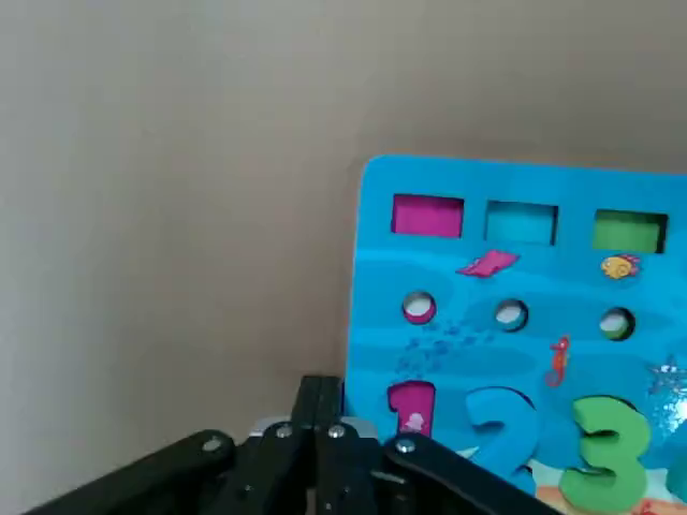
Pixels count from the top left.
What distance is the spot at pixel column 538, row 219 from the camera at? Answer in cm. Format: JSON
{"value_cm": 14.0}
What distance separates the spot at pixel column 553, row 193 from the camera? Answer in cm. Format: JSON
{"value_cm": 13.7}
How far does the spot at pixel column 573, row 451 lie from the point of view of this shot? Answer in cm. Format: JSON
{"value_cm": 14.4}
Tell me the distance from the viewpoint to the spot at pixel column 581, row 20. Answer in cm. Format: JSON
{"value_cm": 14.4}
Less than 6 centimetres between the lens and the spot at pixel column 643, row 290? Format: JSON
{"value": false}
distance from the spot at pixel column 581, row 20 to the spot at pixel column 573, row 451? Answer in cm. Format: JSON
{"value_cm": 15.0}
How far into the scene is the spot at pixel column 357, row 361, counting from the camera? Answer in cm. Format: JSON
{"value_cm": 14.3}
